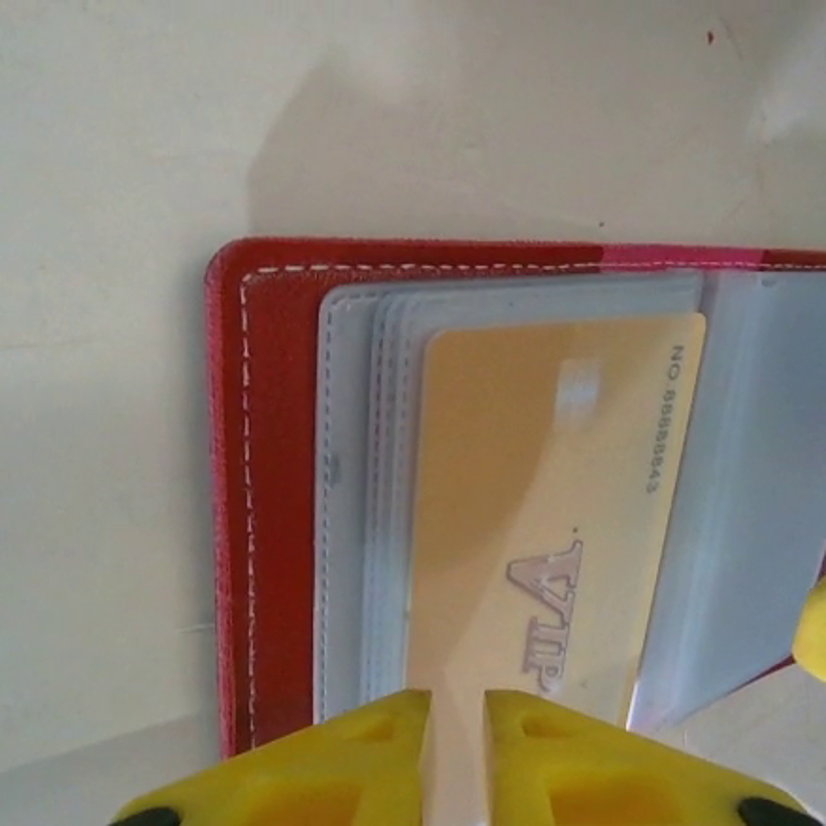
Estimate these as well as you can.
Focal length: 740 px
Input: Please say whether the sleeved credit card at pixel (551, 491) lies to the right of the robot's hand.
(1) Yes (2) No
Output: (1) Yes
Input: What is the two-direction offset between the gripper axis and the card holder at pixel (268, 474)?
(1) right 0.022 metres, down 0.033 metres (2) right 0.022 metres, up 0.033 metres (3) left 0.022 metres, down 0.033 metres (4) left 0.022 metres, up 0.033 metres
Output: (4) left 0.022 metres, up 0.033 metres
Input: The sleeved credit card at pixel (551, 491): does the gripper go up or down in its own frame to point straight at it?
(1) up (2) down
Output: (1) up
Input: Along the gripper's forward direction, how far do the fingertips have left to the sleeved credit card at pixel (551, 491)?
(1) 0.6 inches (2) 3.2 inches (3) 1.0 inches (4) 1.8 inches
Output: (3) 1.0 inches
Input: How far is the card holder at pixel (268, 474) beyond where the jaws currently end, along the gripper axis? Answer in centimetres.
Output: 0.6 centimetres
